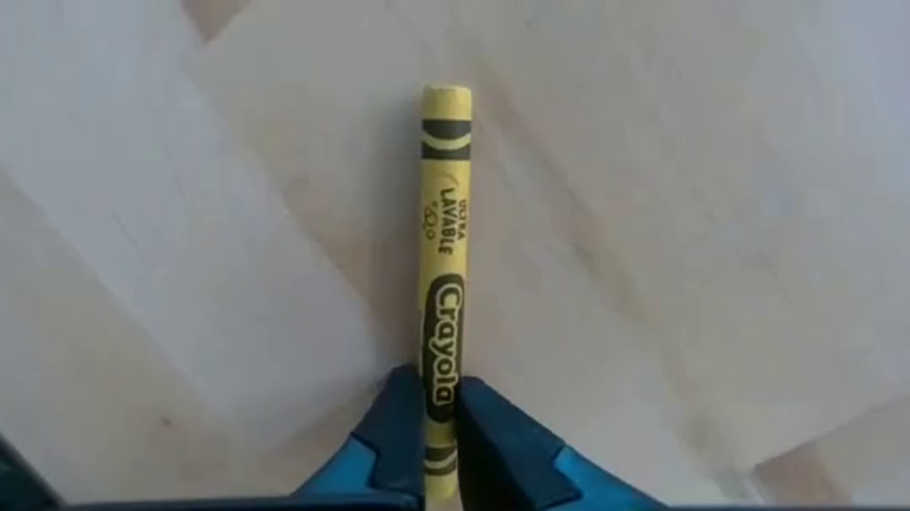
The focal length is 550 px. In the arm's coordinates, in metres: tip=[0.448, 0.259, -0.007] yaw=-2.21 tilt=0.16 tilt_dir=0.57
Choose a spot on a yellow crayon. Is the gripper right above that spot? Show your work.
Yellow crayon: at (448, 100)
Where the gripper would land: (454, 396)
Offset right in the image ~ -0.001 m
Offset up in the image ~ 0.055 m
Image right, in the arm's axes = (cos(yaw), sin(yaw)) = (cos(-2.21), sin(-2.21)) = (-0.597, -0.803)
Image up, in the arm's axes = (-sin(yaw), cos(yaw)) = (0.803, -0.597)
Move = offset right * image right + offset up * image up = -0.001 * (-0.597, -0.803) + 0.055 * (0.803, -0.597) = (0.045, -0.032) m
Target = tip + move = (0.448, 0.259) + (0.045, -0.032) = (0.493, 0.227) m
Length of the move = sqrt(0.045**2 + (-0.032)**2) = 0.055 m
Lined up (within 0.02 m)? 0.055 >= 0.02, so no
